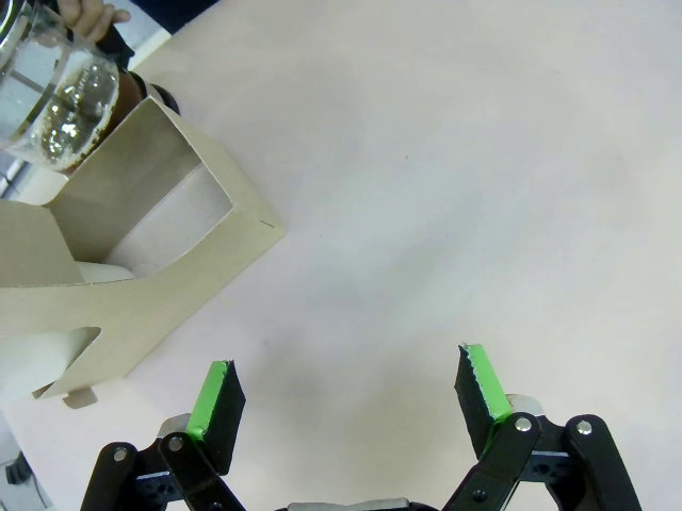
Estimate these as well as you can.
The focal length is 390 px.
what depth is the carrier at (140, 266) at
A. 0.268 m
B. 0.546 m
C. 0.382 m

A

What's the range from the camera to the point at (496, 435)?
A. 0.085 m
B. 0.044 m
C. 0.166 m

A

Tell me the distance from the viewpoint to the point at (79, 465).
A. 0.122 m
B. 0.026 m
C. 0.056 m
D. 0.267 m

D

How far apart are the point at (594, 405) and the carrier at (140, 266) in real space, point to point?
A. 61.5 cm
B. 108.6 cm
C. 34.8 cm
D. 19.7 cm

C

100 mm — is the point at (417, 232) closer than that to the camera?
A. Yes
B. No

B

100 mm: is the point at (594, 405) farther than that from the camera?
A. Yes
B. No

A

